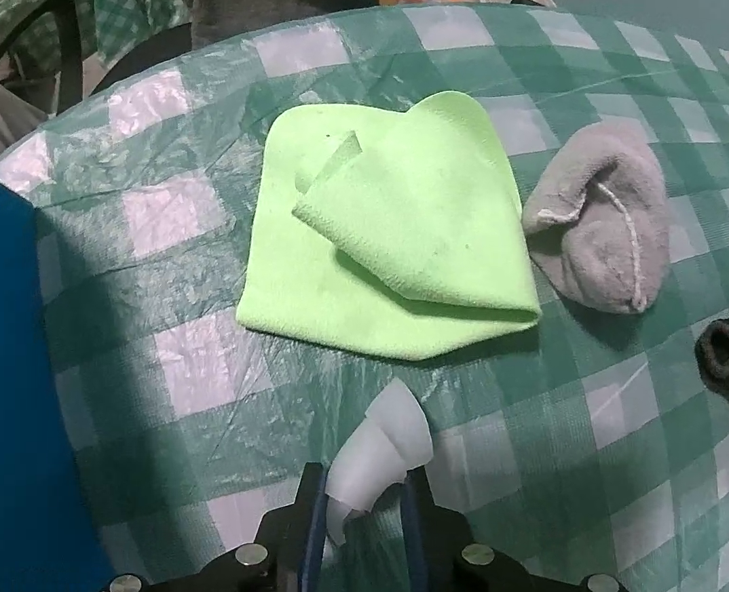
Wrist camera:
The camera is separated from pixel x=374, y=369 by 12.9 centimetres.
Pixel x=496, y=566 and pixel x=573, y=428 differ in depth, and the closer of them is pixel x=496, y=566.
In this image, the depth of pixel x=688, y=553 is roughly 12.0 centimetres.
